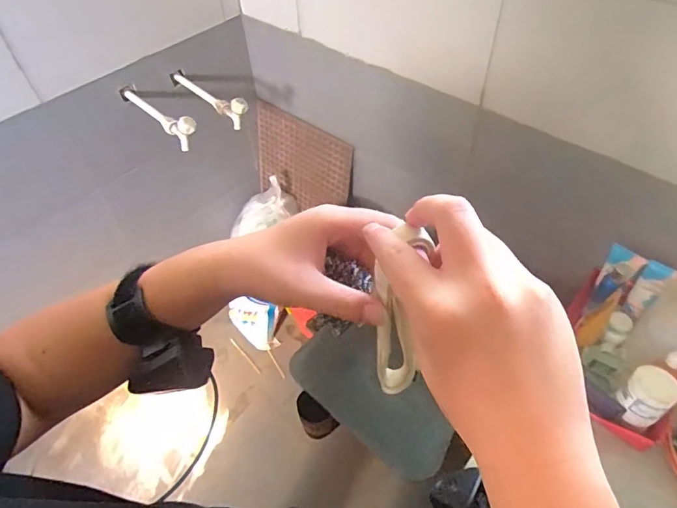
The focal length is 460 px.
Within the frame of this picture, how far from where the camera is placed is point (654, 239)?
3.596ft

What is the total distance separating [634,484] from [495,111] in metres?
0.83

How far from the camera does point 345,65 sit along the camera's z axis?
135.4 cm

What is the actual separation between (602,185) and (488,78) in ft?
1.26

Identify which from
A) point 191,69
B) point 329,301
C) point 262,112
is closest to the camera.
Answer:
point 329,301

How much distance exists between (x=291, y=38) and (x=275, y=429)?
1.23 m

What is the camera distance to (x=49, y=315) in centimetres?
36.5

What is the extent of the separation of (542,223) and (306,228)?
1107mm

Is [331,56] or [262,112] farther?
[262,112]

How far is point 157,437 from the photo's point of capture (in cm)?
151.9

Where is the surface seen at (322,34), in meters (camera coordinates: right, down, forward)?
(-0.046, -0.636, 1.340)

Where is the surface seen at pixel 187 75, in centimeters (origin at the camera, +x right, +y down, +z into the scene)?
(-48.4, -57.4, 148.8)

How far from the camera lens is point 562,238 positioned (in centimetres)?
123.6

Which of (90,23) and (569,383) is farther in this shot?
(90,23)

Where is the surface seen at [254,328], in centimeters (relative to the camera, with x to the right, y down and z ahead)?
(-30.4, 27.1, 168.2)

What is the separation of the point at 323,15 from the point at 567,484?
4.401ft

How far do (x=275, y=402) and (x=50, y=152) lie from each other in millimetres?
1006

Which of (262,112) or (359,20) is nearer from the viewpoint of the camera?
(359,20)

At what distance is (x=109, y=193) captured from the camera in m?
1.50

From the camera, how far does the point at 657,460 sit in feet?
2.83

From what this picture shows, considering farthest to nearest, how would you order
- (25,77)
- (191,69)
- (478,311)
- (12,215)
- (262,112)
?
(262,112), (191,69), (12,215), (25,77), (478,311)

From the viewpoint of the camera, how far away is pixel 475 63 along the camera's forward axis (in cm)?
106.0

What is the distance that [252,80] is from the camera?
1.67m
